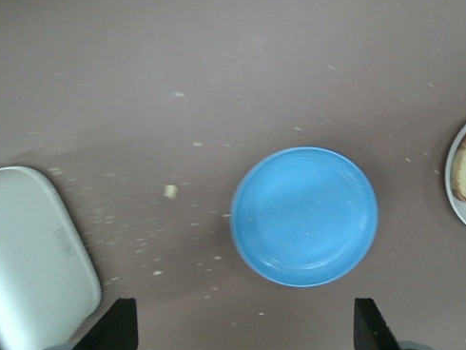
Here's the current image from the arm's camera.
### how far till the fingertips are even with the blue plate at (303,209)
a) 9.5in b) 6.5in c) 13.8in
c)

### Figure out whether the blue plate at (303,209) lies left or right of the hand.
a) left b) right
b)

